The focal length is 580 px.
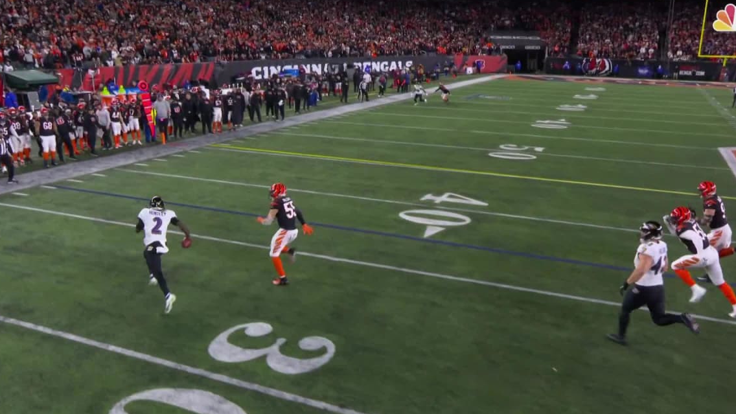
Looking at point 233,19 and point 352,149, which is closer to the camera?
point 352,149

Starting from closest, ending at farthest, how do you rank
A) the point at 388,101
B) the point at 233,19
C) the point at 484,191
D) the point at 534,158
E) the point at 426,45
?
the point at 484,191
the point at 534,158
the point at 388,101
the point at 233,19
the point at 426,45

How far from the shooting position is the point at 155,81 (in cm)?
2665

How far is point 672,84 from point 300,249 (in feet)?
136

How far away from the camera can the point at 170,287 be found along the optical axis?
8518 mm

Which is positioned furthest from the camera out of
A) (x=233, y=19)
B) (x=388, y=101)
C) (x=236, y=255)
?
(x=233, y=19)

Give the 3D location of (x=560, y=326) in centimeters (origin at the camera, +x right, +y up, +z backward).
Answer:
(243, -152, -729)

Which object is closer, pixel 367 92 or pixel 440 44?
pixel 367 92

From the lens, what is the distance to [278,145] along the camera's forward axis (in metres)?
18.8

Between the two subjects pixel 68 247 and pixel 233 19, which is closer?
pixel 68 247

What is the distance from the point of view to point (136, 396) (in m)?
5.89

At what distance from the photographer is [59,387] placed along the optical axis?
19.8 ft

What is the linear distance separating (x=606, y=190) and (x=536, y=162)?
3.08 meters

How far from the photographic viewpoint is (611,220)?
11478 millimetres

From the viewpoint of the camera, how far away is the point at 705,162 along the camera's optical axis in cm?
1680

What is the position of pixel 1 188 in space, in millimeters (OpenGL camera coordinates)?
(-8418, 429, -13664)

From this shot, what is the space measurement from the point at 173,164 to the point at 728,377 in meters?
13.9

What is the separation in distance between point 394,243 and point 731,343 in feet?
17.1

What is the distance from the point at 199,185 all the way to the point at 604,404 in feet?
35.3

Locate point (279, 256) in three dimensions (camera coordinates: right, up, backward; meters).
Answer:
(-1.32, -0.74, -8.74)

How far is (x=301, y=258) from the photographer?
378 inches

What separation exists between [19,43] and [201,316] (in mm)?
21133

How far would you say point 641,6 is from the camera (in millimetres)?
55387
